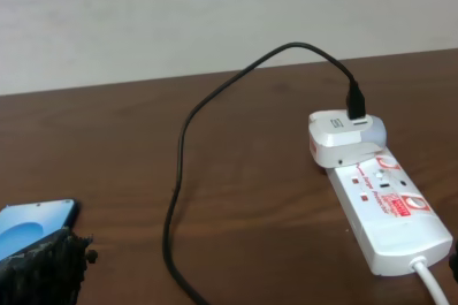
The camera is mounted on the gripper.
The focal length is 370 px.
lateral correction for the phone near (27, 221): left
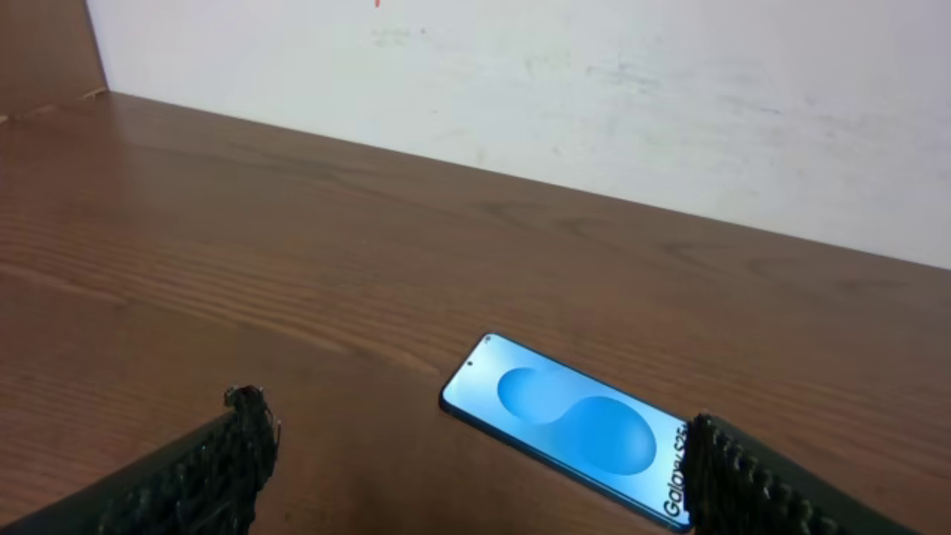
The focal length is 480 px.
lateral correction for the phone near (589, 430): right
